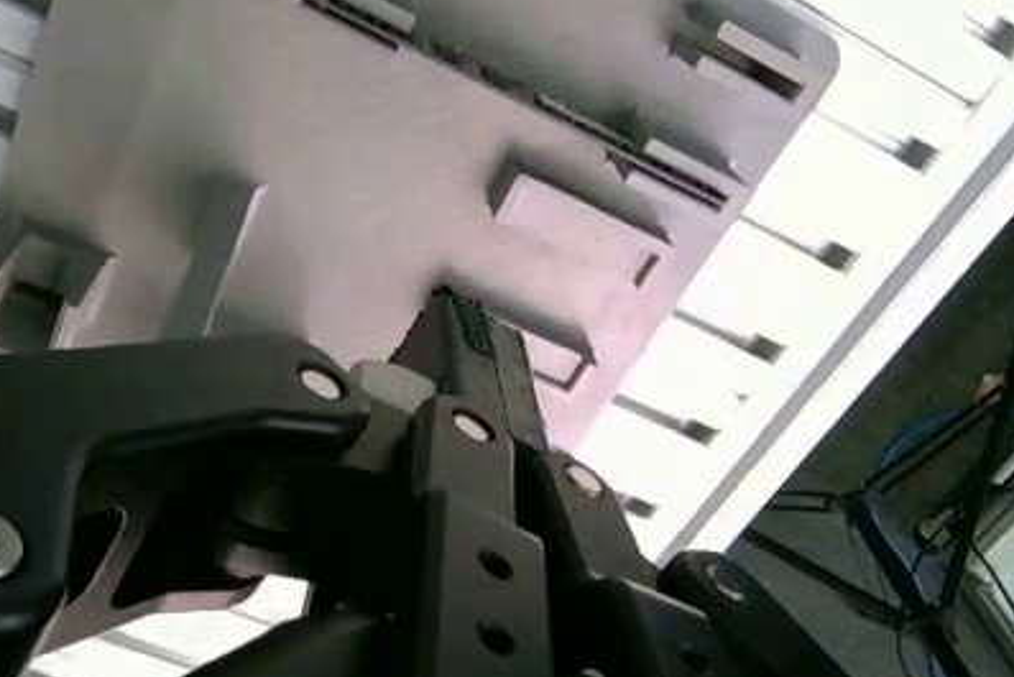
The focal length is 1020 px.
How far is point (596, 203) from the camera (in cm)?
31.5
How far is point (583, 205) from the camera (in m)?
0.310
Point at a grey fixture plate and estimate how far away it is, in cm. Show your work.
Location: (190, 77)
Edge pixels: (45, 36), (759, 178)
Size in pixels = √((759 - 45)² + (178 - 36)²) = 728 px
True size ≈ 22.2 cm
Distance from the camera = focal length × true size / size in pixels = 1020 × 22.2 / 728 = 31.1 cm
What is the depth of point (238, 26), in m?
0.294
